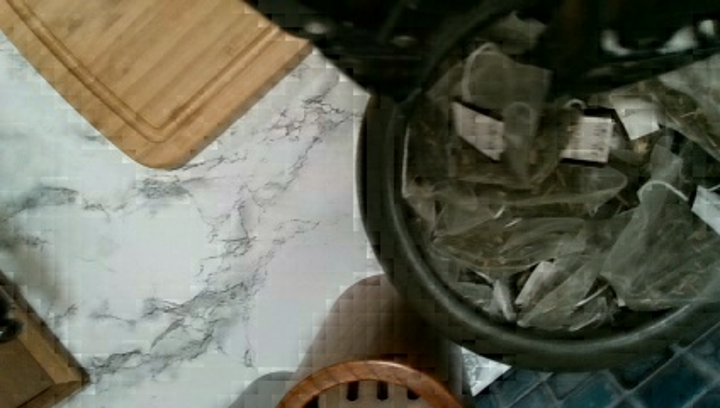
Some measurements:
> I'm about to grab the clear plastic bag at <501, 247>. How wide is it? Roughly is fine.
Around 21mm, I'd say.
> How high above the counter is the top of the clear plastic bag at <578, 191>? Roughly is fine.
It reaches 148mm.
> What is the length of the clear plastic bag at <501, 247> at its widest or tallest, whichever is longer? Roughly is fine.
About 48mm.
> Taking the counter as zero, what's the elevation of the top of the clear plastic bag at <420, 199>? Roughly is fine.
Its top is 136mm up.
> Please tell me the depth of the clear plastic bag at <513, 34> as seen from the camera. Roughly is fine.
I'd say 193mm.
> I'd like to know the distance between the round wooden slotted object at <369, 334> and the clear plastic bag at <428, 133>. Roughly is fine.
Looks like 95mm.
